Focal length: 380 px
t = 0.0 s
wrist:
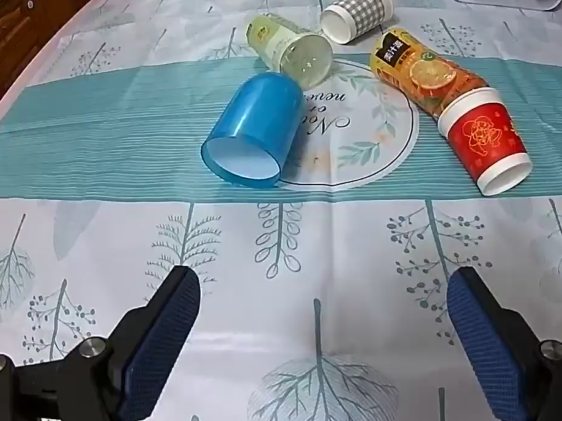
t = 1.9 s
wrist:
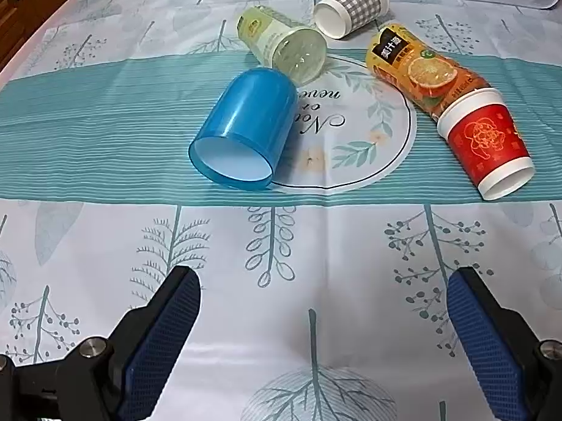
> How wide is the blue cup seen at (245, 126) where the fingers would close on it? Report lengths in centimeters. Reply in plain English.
Roughly 6.6 cm.
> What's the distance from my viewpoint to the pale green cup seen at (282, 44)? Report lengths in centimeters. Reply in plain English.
Around 35.5 cm.
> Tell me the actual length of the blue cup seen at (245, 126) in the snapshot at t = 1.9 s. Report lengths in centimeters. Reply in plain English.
Best guess, 11.1 cm.
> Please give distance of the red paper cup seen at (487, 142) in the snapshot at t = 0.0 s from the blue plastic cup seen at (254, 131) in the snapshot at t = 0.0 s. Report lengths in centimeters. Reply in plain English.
About 19.1 cm.
